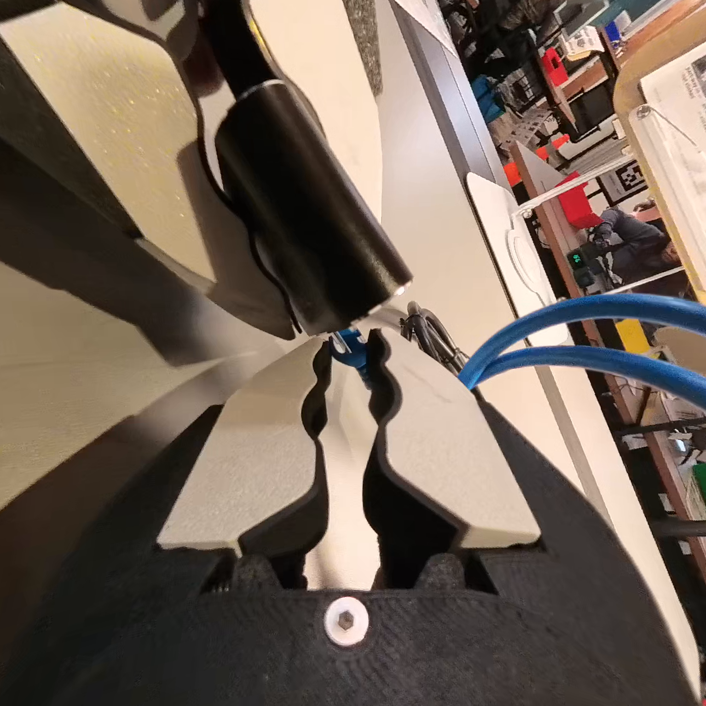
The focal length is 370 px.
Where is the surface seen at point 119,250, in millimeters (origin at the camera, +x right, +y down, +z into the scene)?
(-88, -39, 142)

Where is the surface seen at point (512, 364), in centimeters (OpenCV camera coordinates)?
(5.1, 0.4, 11.7)

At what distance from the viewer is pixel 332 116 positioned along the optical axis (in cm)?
10.2

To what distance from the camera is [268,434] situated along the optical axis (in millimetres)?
85

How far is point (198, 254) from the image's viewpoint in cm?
9.9

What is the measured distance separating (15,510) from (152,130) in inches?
4.13

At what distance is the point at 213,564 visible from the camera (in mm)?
60

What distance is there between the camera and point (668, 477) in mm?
1352

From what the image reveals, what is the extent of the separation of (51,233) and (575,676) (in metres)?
0.174

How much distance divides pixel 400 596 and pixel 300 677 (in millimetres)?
16

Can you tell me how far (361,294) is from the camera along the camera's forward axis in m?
0.084

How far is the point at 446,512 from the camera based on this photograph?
67 mm

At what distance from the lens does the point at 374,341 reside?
4.85 inches

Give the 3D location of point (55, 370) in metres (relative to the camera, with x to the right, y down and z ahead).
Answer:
(-0.093, 0.006, 0.116)

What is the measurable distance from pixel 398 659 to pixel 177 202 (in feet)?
0.334

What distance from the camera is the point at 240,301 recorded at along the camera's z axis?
0.364ft
